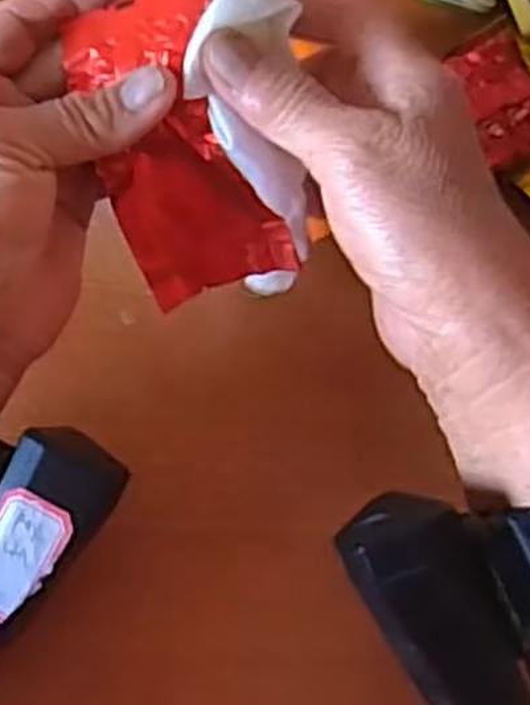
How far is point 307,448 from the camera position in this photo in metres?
0.38

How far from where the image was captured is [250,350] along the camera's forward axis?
1.273 feet

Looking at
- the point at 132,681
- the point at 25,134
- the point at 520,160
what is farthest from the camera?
the point at 520,160

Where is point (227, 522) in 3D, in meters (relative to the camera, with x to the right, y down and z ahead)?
(-0.014, 0.061, 0.367)

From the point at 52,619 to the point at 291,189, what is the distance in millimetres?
170

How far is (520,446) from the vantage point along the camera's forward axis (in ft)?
0.95

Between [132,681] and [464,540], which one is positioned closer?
[464,540]

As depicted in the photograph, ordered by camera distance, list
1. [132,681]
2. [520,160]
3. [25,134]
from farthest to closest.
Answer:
[520,160], [132,681], [25,134]

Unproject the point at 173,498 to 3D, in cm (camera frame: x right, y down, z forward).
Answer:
(-3.4, 5.3, 36.7)

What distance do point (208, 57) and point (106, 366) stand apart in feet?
0.45

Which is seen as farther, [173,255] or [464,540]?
[173,255]

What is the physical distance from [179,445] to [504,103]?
0.20m

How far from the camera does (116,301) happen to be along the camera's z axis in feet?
1.29

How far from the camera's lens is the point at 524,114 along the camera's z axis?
417 millimetres

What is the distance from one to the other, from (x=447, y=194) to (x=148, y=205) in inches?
4.20

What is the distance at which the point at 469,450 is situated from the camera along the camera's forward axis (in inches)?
12.21

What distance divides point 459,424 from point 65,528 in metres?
0.12

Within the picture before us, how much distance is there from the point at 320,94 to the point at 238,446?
14.3cm

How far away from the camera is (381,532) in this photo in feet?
0.97

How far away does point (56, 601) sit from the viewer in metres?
0.35

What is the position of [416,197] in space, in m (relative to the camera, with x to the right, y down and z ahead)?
(0.044, -0.046, 0.284)

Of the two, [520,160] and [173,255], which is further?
[520,160]

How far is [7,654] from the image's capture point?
335 mm
